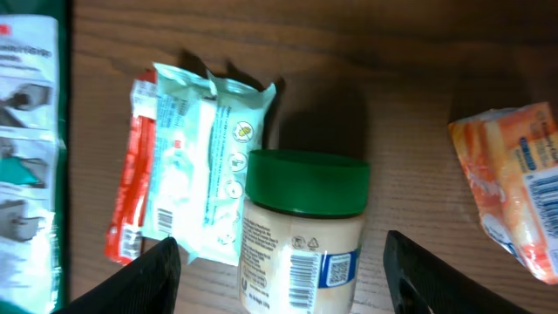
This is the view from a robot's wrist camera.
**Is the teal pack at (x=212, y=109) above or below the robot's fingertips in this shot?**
above

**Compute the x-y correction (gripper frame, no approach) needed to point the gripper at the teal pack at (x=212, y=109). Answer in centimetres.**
left: 4.0 centimetres, up: 2.5 centimetres

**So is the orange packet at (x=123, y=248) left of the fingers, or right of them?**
left

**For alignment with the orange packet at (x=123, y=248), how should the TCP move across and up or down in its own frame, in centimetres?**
left: 11.9 centimetres, down: 8.5 centimetres

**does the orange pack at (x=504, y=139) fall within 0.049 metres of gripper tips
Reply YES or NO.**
NO

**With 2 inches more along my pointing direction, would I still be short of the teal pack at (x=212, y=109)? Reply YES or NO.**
YES

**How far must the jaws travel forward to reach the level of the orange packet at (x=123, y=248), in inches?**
about 3.8 inches

